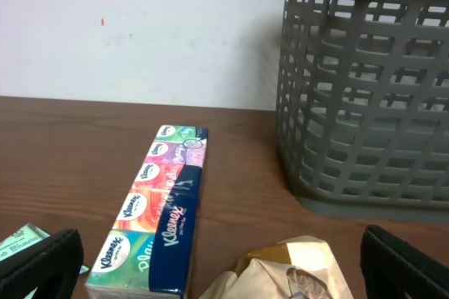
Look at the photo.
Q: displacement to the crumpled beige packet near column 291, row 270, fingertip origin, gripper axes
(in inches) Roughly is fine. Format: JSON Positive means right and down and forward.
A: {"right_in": 3, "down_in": 4, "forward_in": 3}
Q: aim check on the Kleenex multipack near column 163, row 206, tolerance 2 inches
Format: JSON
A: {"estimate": false}
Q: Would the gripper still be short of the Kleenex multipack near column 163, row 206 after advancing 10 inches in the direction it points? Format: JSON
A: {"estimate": false}
